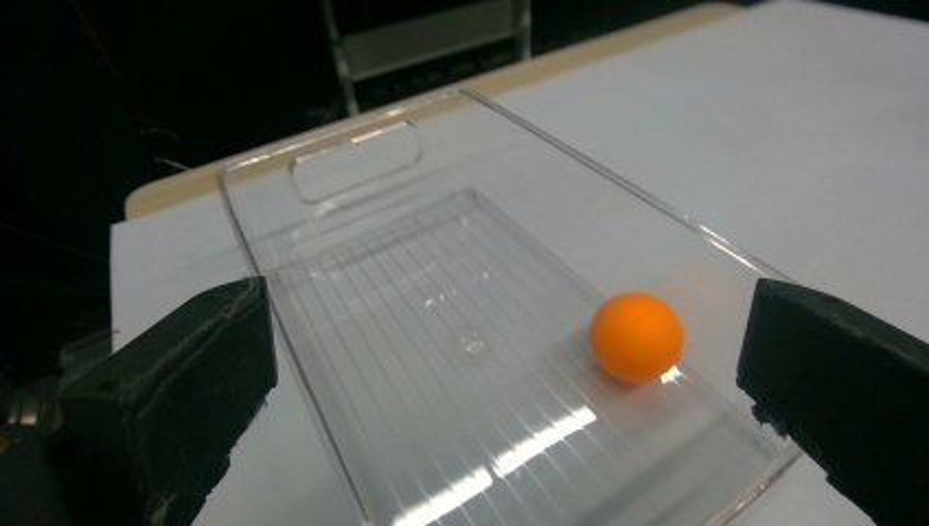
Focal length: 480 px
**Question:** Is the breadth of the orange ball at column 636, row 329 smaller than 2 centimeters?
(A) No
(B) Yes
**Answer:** A

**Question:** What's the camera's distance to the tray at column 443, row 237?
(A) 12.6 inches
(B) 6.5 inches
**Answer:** A

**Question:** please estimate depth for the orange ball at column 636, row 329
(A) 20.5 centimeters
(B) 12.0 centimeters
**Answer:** A

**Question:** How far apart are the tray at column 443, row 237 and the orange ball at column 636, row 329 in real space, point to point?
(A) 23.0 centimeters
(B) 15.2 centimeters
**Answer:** B

